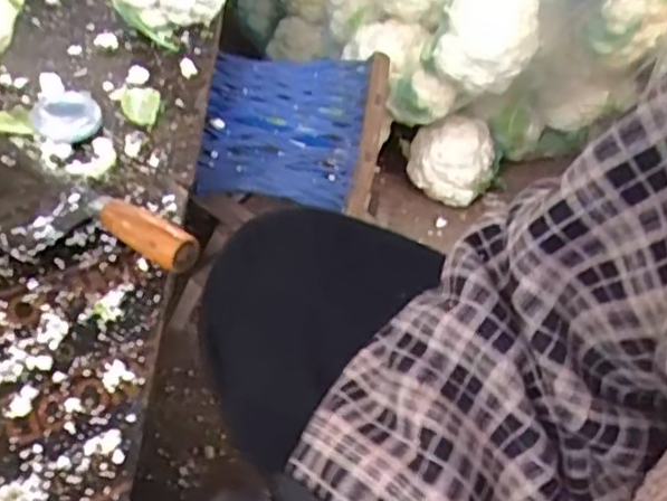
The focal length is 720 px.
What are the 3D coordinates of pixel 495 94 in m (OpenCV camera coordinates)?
(0.250, -0.240, 1.109)

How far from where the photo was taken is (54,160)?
71.5 centimetres

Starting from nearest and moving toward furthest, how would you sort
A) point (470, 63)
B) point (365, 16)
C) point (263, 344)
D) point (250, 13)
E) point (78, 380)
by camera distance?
point (263, 344) < point (78, 380) < point (470, 63) < point (365, 16) < point (250, 13)

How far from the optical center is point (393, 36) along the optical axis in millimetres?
1181

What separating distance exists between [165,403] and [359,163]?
1.306 feet

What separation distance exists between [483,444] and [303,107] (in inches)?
29.40

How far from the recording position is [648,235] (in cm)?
26.1

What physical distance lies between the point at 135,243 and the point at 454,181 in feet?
2.413

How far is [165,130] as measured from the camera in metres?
0.757

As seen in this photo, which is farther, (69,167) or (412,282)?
(69,167)

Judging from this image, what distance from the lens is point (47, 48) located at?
0.904 m

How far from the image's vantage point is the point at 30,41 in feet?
3.022

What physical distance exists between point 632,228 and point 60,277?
457 millimetres

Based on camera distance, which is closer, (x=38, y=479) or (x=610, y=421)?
(x=610, y=421)

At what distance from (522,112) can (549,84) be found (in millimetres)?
75

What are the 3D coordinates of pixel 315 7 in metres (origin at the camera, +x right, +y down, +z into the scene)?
(-0.041, -0.556, 1.650)

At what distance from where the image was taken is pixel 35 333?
537mm

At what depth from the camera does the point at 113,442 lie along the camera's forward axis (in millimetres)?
466

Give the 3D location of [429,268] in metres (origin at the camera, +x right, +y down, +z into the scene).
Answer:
(0.062, 0.012, 0.463)

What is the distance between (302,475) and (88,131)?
0.525 m

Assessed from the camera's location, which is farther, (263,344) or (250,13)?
(250,13)

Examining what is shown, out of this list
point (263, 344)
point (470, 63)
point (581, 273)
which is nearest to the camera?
point (581, 273)

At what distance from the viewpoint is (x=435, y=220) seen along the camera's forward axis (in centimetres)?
122.2
